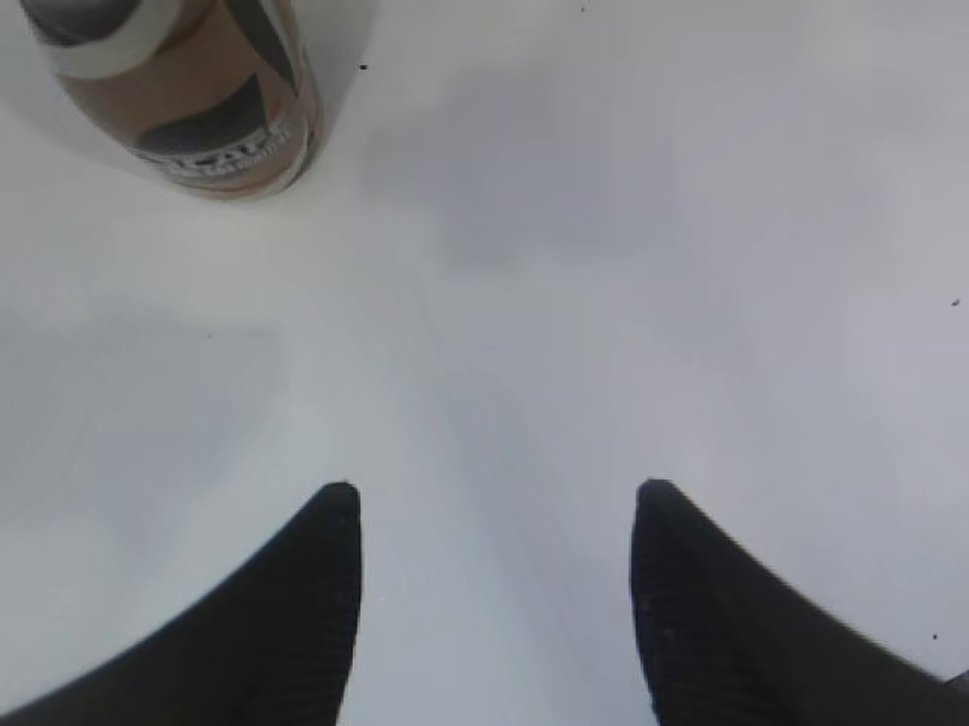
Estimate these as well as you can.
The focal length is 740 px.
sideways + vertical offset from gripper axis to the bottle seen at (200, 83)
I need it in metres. 0.063 metres to the left, 0.066 metres up.
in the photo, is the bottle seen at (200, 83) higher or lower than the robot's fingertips Higher.
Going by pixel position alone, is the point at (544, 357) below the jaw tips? No.
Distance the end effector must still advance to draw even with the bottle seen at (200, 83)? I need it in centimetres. About 6.6 centimetres.
